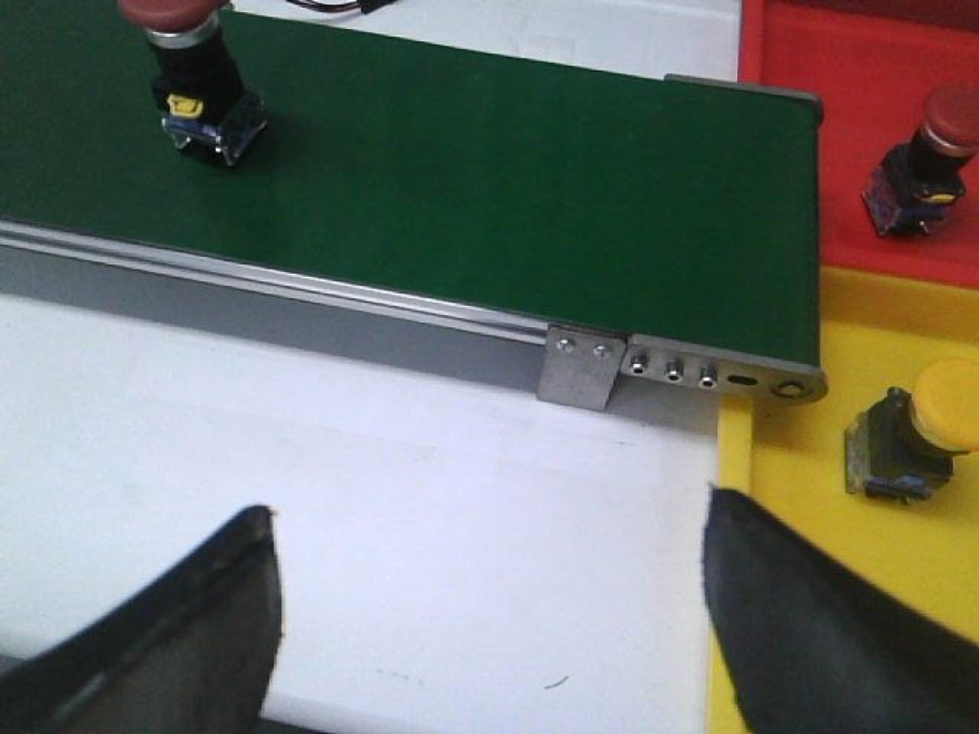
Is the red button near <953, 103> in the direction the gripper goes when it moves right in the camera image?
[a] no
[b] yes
[b] yes

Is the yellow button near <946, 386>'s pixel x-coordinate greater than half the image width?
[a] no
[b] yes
[b] yes

